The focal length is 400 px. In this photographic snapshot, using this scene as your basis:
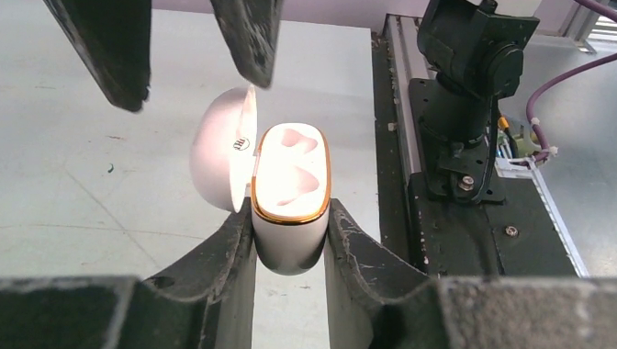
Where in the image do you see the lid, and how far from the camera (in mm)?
(220,143), 101 mm

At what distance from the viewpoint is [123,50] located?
0.122 meters

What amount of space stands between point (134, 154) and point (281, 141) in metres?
0.303

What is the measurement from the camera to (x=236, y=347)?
81 mm

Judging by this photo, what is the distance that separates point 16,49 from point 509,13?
58.6 centimetres

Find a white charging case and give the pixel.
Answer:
(289, 202)

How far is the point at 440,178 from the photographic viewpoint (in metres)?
0.368

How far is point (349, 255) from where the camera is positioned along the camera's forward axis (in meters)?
0.092

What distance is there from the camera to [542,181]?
38.7cm

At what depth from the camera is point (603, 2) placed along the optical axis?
58.5 centimetres

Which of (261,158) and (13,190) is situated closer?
(261,158)

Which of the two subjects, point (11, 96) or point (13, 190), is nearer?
point (13, 190)

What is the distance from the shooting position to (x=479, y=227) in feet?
1.114

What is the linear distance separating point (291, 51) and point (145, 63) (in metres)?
0.442

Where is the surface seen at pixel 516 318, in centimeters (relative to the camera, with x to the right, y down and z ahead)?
(1.7, 1.2, 3.3)

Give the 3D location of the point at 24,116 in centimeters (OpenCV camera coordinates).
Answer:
(-30.6, -6.3, 41.3)

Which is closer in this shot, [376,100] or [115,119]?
[115,119]

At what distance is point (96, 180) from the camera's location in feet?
1.165

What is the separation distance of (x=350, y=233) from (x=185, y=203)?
0.264m
